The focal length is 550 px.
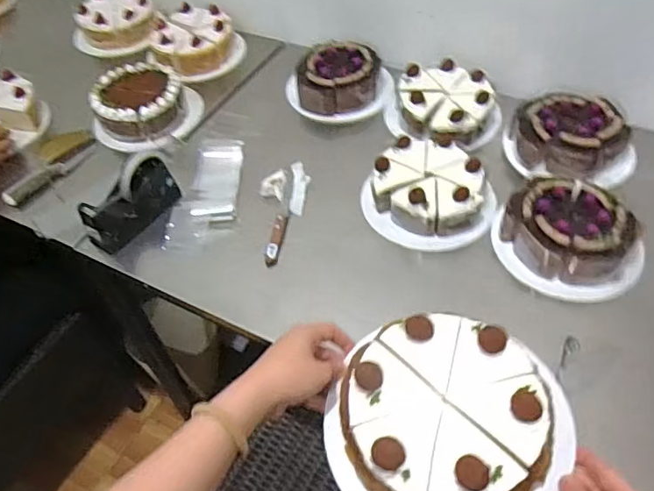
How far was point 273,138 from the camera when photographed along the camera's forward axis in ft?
3.346

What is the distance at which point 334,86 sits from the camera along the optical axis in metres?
0.979

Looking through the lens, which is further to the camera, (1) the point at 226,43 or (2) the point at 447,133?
(1) the point at 226,43

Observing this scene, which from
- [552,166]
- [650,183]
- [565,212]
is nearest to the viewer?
[565,212]

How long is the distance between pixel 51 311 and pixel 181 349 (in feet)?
0.990

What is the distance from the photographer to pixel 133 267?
87.4cm

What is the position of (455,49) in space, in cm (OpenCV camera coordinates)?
(24.1, -36.8, 103.0)

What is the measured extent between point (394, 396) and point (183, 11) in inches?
39.44

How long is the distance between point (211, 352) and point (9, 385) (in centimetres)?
39.3

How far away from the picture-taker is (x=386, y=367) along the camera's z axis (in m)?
0.470

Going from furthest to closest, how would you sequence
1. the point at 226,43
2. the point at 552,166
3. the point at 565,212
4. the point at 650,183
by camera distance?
1. the point at 226,43
2. the point at 650,183
3. the point at 552,166
4. the point at 565,212

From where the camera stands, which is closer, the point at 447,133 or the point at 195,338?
the point at 447,133

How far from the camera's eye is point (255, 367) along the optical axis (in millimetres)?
451

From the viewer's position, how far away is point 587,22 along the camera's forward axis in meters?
0.892

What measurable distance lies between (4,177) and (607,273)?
39.54 inches

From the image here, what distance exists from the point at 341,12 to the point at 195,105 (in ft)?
1.153

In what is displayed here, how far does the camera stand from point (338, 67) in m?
0.993

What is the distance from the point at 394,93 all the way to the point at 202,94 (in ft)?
1.221

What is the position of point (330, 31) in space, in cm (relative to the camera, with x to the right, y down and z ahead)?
(0.8, -44.2, 113.0)

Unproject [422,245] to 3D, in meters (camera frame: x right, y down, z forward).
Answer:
(0.146, -0.001, 0.836)

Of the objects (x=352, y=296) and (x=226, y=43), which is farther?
(x=226, y=43)

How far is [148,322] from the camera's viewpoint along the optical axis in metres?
1.113

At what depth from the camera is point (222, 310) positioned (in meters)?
0.797
